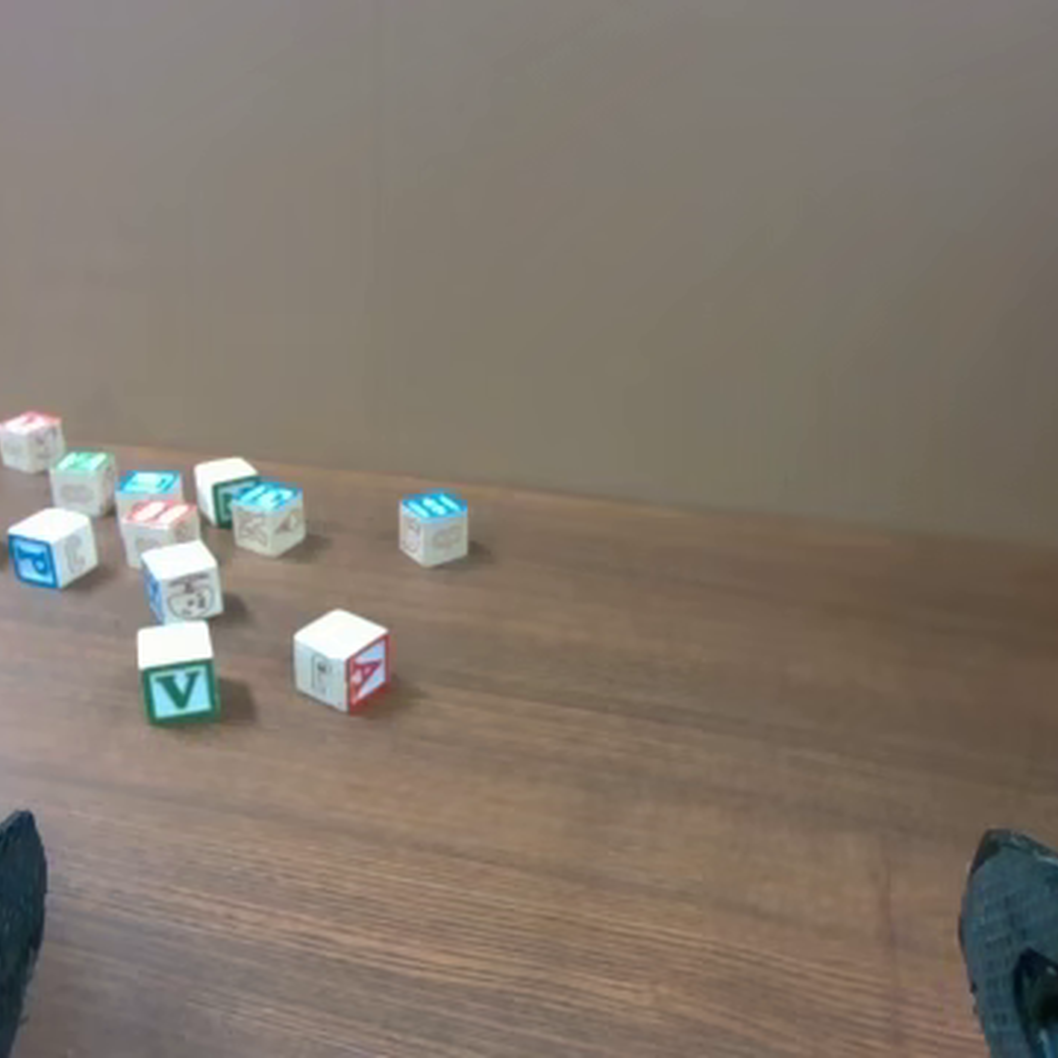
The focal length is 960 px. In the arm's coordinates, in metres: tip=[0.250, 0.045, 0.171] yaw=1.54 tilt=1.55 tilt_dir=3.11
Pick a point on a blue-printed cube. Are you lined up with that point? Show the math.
Blue-printed cube: pixel (433, 512)
Going straight down, the gripper lands: below the image
Gap right in the image ≈ -0.034 m
Gap up in the image ≈ 0.404 m
Image right, in the arm's axes = (cos(yaw), sin(yaw)) = (cos(1.54), sin(1.54)) = (0.031, 1.000)
Image up, in the arm's axes = (-sin(yaw), cos(yaw)) = (-1.000, 0.031)
Move = gap right * image right + gap up * image up = -0.034 * (0.031, 1.000) + 0.404 * (-1.000, 0.031) = (-0.405, -0.021) m
Target = tip + move = (0.250, 0.045) + (-0.405, -0.021) = (-0.155, 0.024) m
Length of the move = sqrt((-0.405)^2 + (-0.021)^2) = 0.406 m
Lined up (within 0.02 m)? 0.406 >= 0.02, so no
